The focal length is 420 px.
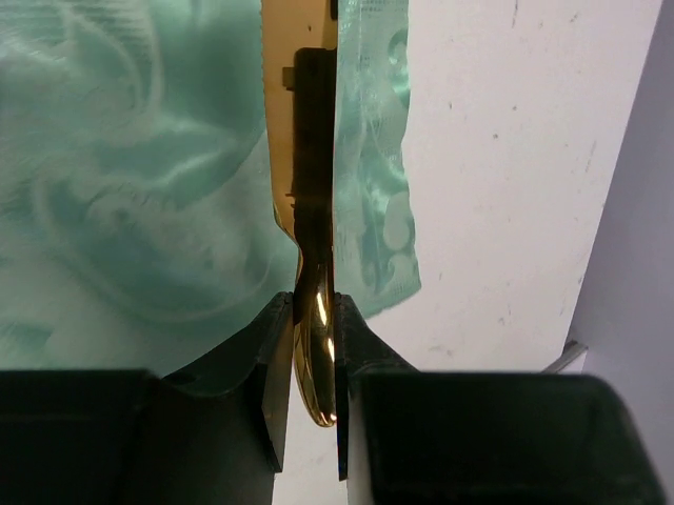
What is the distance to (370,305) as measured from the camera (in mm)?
251

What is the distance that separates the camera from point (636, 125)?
401mm

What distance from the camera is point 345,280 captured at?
22.7 cm

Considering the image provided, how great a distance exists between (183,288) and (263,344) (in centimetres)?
9.0

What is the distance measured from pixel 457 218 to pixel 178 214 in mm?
183

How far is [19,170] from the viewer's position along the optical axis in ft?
0.412

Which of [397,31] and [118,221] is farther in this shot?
[397,31]

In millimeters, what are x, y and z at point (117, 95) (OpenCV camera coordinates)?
(-69, -52, 133)

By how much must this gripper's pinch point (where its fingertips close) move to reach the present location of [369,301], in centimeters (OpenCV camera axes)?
(2.9, 1.0, 9.9)

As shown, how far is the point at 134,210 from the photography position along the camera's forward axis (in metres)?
0.149

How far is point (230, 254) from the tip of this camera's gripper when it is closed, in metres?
0.051

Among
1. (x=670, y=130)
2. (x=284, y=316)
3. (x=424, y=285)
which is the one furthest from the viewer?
(x=670, y=130)

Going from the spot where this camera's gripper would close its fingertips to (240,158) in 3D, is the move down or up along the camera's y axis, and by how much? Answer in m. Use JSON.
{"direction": "up", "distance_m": 0.056}

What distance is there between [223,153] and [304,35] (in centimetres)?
7.3

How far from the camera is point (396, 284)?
0.838ft

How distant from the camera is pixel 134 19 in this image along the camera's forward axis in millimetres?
128

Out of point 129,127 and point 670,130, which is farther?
point 670,130

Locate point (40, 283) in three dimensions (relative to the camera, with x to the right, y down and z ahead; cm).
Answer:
(-9.9, 0.9, 14.1)

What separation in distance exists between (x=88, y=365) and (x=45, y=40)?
0.375 feet

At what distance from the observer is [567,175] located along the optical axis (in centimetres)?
33.6

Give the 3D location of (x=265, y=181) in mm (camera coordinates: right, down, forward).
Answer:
(-27, -32, 177)

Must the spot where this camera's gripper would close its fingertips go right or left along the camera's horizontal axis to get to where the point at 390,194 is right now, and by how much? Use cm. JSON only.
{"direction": "right", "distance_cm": 3.8}

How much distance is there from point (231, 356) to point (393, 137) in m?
0.156

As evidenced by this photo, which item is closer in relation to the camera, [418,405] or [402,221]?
[418,405]

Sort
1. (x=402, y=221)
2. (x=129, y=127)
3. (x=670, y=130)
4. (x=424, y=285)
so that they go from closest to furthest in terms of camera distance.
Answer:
(x=129, y=127) → (x=402, y=221) → (x=424, y=285) → (x=670, y=130)

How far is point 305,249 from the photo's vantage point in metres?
0.133

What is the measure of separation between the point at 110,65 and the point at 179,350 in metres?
0.115
